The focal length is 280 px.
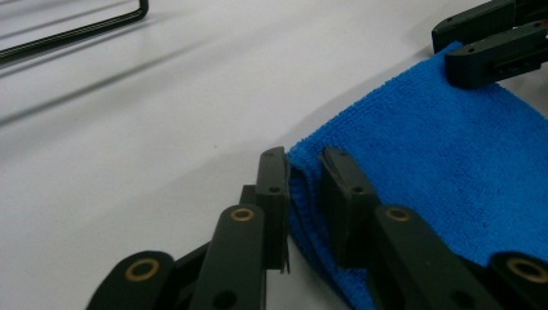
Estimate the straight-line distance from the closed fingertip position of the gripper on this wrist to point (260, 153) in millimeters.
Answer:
19

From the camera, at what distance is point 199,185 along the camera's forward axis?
0.11 metres

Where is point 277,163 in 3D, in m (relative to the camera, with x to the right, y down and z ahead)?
(0.001, 0.003, 0.089)

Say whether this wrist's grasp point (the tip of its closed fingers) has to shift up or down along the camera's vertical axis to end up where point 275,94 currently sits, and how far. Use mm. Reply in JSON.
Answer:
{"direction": "up", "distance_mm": 37}

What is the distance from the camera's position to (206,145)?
0.12 metres

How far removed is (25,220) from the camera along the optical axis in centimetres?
9.1

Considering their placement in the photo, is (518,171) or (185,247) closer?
(185,247)

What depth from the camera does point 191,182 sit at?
10.8 centimetres

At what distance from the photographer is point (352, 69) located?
0.513ft

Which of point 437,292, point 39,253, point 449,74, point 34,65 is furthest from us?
point 449,74

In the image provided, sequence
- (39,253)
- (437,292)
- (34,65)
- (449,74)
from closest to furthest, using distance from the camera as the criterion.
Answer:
1. (437,292)
2. (39,253)
3. (34,65)
4. (449,74)

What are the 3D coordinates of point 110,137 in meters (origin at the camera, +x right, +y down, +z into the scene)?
(-0.064, -0.007, 0.109)

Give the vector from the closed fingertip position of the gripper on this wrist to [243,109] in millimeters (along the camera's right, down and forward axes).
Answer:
(-24, -28, 15)

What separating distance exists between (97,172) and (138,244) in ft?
0.10

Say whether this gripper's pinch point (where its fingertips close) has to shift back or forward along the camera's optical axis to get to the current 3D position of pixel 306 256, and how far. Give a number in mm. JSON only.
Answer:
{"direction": "back", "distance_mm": 21}

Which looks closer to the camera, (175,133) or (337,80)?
(175,133)

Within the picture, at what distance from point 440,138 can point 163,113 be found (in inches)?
4.77

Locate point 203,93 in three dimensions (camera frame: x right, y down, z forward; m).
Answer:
(-0.032, -0.028, 0.127)

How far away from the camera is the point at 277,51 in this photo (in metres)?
0.15

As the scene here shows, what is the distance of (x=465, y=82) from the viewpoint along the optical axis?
5.61 inches

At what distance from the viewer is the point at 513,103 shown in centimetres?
15.7

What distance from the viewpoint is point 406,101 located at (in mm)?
128

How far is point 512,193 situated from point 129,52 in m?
0.18

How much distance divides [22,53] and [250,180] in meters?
0.10

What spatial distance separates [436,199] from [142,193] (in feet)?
0.36

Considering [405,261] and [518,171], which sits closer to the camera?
[405,261]

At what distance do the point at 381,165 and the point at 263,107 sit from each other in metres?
0.06
